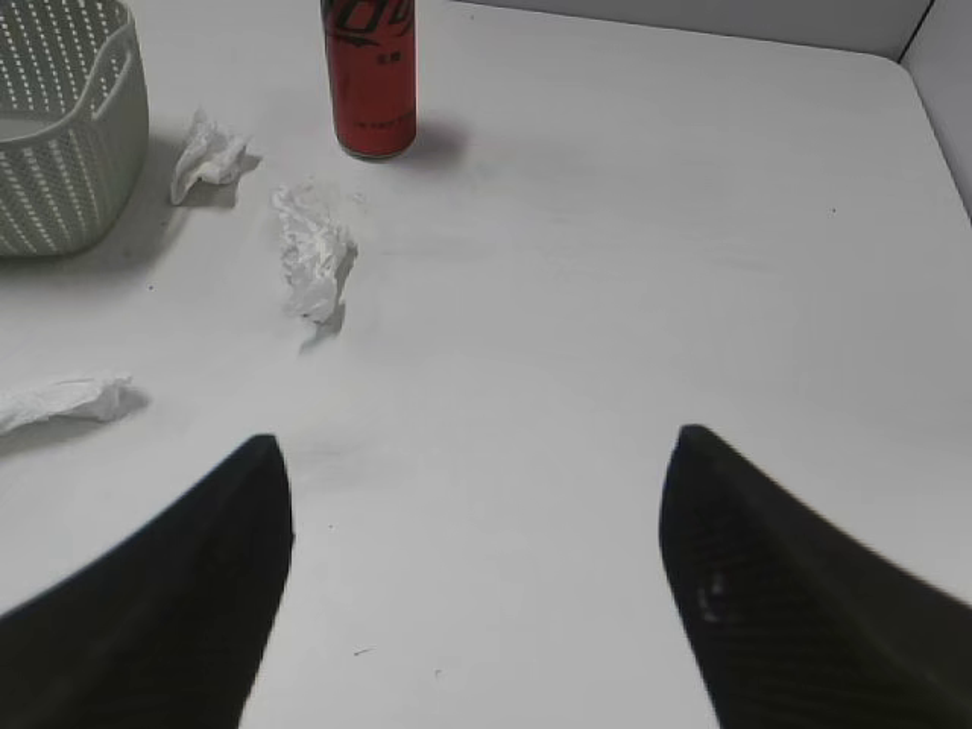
Prompt: By how much, and which way, is the red soda can at pixel column 368, row 78 off to the side of the gripper?
Response: left 6.0 cm

Prompt: Please estimate how far the red soda can at pixel column 368, row 78 lies ahead of the gripper tips along its pointing axis.
Response: about 36.4 cm

Prompt: Using the camera on my hand, how far up or down is the red soda can at pixel column 368, row 78 from where I point?
Response: up 3.0 cm

